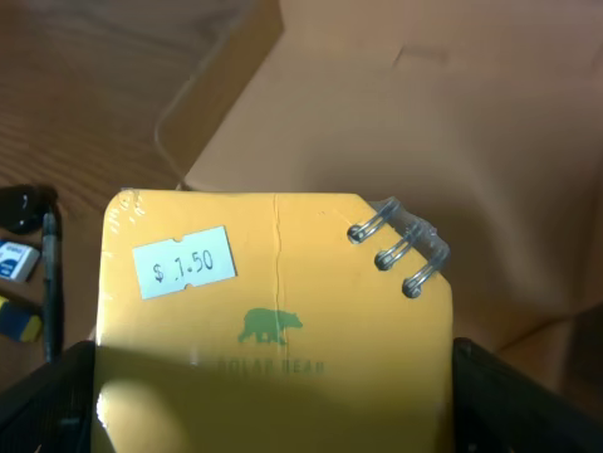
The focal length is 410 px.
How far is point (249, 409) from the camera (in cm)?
8.1
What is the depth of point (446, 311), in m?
0.086
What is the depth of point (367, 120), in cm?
22.5
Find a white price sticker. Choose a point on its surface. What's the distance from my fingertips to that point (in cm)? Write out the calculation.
Where the fingertips would meet: at (265, 374), depth ~ 9.5 cm
White price sticker: at (192, 262), depth ~ 8.8 cm
Forward = object depth - fingertip depth = 8.8 - 9.5 = -0.7 cm
Right of the fingertips ~ -1.6 cm
Down from the fingertips ~ -2.7 cm
Total distance = sqrt(forward**2 + right**2 + down**2) = sqrt((-0.7)**2 + (-1.6)**2 + (-2.7)**2) = 3.2 cm
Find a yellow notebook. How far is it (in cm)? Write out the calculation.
Pixel: (274, 316)
Opposite edges: (98, 320), (451, 327)
Size in pixels = sqrt((451 - 98)**2 + (327 - 320)**2) = 353 px
Actual size ~ 7.4 cm
Depth = focal length * actual size / size in pixels = 410 * 7.4 / 353 = 8.6 cm
